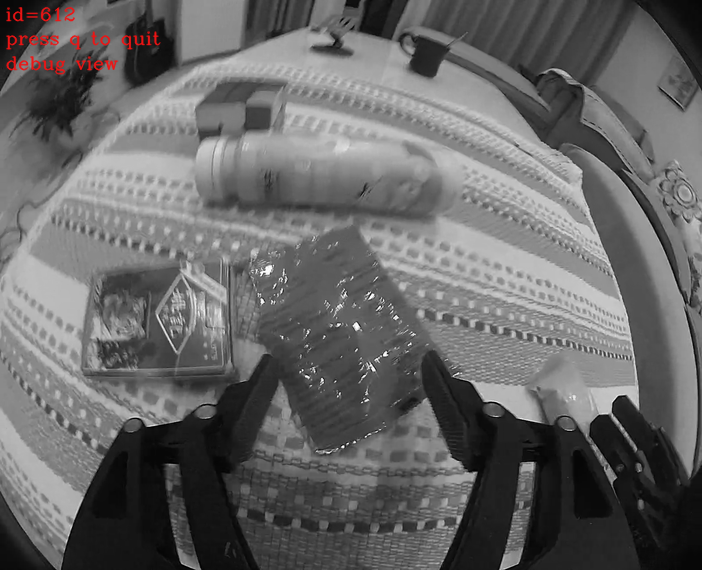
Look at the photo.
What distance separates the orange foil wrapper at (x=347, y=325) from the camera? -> 133 mm
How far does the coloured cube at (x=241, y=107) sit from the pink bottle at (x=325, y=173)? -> 75 mm
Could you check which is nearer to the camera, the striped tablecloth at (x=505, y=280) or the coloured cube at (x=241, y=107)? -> the coloured cube
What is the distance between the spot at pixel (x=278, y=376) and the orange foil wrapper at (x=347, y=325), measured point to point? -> 42 mm
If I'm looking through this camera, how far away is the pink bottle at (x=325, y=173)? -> 140 mm
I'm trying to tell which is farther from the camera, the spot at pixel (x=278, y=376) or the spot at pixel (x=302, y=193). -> the spot at pixel (x=302, y=193)
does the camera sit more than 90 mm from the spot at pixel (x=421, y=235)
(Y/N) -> Y
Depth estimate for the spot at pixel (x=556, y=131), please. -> 781 mm
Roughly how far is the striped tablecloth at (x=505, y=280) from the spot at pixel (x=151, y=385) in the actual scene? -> 241 mm
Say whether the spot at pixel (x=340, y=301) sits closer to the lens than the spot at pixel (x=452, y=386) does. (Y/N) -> N
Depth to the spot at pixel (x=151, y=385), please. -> 101 mm
